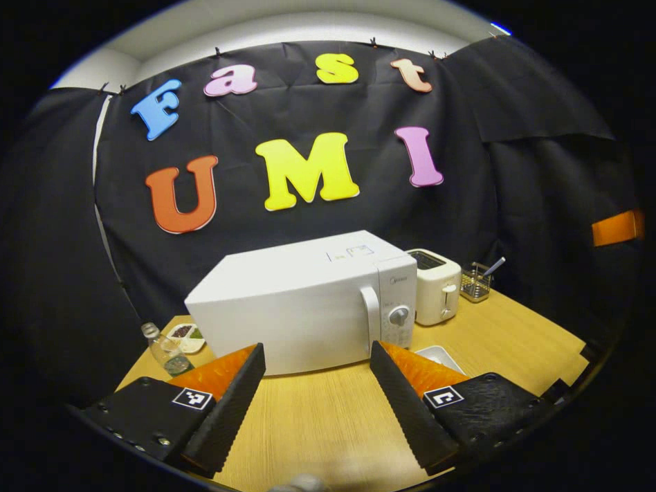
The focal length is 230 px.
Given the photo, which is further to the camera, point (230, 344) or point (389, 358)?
point (230, 344)

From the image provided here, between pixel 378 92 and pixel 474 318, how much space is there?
99.7 centimetres

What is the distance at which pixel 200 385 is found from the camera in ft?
0.254

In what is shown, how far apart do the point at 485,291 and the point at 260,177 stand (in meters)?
0.814

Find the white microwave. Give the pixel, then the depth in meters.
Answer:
(296, 302), 0.319 meters

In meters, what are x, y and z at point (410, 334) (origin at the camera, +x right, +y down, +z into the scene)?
(0.165, 0.198, 0.386)

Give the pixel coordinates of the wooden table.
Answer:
(311, 419)

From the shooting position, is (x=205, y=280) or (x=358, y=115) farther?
(x=358, y=115)

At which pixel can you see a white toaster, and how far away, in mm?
(435, 295), 436 mm

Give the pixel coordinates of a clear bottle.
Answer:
(163,351)

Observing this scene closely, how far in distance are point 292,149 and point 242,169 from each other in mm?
193

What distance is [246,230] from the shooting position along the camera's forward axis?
2.360 feet

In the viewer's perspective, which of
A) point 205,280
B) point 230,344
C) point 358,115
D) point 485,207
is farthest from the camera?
point 485,207

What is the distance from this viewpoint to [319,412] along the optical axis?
0.275 meters

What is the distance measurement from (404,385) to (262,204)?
72.7cm

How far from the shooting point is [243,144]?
2.176 ft

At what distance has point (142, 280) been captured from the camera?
2.086 feet

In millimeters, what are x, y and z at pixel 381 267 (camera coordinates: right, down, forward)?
(83, 37, 332)

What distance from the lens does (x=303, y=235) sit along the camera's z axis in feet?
2.528

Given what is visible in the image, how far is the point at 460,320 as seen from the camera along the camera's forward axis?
0.452 meters

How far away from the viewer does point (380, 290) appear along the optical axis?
13.36 inches

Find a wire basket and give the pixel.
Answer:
(475, 282)
